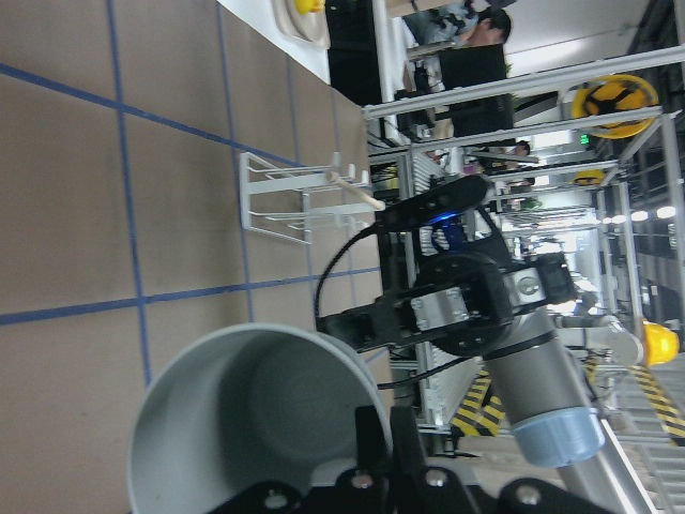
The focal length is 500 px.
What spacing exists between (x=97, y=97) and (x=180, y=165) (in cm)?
14.8

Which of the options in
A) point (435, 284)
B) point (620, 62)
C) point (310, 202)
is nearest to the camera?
point (435, 284)

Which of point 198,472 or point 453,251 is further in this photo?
point 453,251

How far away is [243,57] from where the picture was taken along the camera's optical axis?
2.889 feet

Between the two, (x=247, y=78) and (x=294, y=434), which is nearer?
(x=294, y=434)

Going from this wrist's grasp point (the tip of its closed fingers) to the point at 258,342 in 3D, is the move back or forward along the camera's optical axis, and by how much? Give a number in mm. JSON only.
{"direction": "forward", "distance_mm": 32}

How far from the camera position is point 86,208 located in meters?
0.552

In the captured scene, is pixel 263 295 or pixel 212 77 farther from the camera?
pixel 263 295

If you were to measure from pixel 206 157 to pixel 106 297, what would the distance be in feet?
0.926

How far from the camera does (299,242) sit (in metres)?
1.020

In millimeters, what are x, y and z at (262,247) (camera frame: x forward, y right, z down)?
(894, -149, -20)

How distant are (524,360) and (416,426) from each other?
11.88 inches

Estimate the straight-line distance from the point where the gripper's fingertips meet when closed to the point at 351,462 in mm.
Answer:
58

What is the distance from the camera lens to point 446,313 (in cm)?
33.3

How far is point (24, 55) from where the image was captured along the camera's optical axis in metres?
0.495

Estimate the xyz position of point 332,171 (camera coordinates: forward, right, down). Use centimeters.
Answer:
(78.1, -2.1, -13.7)

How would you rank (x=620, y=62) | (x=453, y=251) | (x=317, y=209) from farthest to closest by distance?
1. (x=620, y=62)
2. (x=317, y=209)
3. (x=453, y=251)

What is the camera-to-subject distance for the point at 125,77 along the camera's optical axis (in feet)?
2.029

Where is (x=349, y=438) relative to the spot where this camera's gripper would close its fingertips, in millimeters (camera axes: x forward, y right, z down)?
(57, -11, 21)

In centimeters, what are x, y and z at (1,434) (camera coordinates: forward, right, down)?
(44.9, -31.3, 15.9)

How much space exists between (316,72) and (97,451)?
108.1 centimetres

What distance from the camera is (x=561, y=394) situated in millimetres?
410

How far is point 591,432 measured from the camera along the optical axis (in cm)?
40.6

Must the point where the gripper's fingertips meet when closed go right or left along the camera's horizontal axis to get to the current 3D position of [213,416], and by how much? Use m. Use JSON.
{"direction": "left", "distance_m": 0.062}

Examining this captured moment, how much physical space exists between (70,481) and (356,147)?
1.094 m

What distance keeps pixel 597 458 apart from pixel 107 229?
0.552 meters

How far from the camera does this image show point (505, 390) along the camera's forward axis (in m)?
0.427
